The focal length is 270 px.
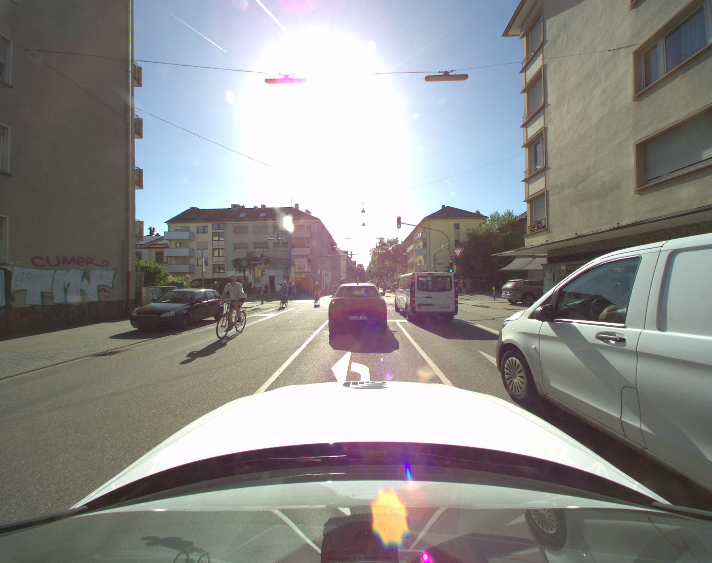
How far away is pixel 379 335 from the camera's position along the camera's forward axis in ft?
24.9

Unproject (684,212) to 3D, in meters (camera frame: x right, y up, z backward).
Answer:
(7.07, 1.45, -5.82)

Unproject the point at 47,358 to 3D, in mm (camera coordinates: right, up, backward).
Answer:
(-6888, -1699, -5857)

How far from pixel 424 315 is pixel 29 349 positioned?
1139cm

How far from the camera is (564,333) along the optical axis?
262 centimetres

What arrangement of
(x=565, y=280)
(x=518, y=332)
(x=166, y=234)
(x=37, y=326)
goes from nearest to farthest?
(x=565, y=280) → (x=518, y=332) → (x=37, y=326) → (x=166, y=234)

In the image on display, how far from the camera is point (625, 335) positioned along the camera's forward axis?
80.4 inches

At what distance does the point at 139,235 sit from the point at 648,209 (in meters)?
21.2

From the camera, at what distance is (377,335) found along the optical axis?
25.3 feet

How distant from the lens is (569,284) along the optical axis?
8.88ft

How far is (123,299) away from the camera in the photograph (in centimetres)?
1206

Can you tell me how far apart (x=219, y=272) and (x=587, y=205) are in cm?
4847

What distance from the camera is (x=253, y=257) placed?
129 ft

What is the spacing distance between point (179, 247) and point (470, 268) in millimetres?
48036

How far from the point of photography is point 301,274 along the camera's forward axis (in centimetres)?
4511

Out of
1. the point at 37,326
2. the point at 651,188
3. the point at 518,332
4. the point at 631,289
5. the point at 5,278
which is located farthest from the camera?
the point at 37,326

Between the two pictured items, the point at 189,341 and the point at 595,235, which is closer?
the point at 189,341

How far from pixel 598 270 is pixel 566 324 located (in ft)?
1.87

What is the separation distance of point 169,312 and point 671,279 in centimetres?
1153

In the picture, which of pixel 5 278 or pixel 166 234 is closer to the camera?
pixel 5 278

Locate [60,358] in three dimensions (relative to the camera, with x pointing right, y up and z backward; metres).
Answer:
(-6.79, -1.74, -6.02)

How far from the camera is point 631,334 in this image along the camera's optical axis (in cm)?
199

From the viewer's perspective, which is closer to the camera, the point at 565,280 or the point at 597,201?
the point at 565,280
